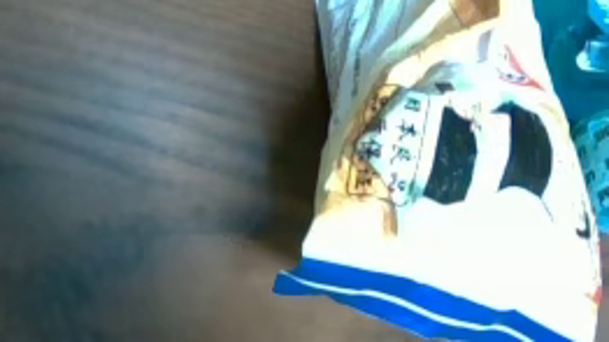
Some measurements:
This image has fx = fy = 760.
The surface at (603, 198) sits 269 millimeters from the camera.
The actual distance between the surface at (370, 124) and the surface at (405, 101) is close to 9 millimeters.
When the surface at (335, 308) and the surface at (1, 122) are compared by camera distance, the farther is the surface at (335, 308).
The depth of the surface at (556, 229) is 202 millimeters.
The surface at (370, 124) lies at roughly 177 millimeters from the camera.
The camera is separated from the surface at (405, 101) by 175 millimeters.
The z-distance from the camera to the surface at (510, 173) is 185 millimeters.
